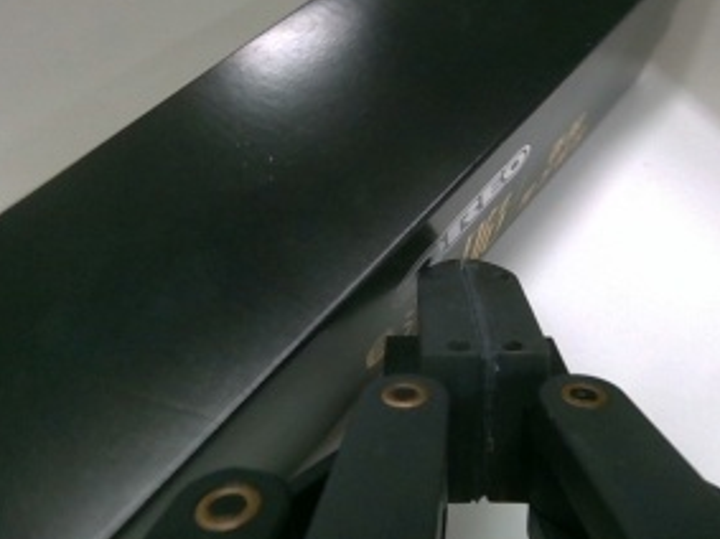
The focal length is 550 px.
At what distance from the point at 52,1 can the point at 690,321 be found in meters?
0.210

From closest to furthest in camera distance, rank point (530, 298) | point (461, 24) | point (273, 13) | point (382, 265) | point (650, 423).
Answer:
point (650, 423) → point (382, 265) → point (461, 24) → point (530, 298) → point (273, 13)

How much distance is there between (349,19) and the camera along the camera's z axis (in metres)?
0.105

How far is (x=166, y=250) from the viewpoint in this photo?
82 millimetres

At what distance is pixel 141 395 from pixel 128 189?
32mm

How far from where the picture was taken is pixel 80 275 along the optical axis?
3.17 inches

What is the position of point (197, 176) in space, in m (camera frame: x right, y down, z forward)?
(-0.025, -0.014, 0.088)

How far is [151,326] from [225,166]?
2.8 centimetres

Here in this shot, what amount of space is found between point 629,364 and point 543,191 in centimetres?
5.2

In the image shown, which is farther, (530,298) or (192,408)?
(530,298)

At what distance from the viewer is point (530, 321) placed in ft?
0.266

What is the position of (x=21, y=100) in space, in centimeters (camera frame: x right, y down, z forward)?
(-9.5, -4.8, 16.4)

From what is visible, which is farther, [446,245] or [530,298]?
[530,298]

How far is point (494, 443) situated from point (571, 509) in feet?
0.045

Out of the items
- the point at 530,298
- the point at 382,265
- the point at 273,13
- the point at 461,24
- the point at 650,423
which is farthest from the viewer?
the point at 273,13

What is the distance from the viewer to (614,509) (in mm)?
50

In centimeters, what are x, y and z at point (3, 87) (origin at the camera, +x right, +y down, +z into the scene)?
(-10.0, -5.2, 16.6)

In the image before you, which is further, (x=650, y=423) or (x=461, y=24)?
(x=461, y=24)

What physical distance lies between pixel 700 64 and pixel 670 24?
1.5cm

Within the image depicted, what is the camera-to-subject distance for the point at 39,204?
89 mm

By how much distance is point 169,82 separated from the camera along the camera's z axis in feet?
0.548

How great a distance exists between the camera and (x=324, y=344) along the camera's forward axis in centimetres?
7.9

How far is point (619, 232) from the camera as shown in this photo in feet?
0.479
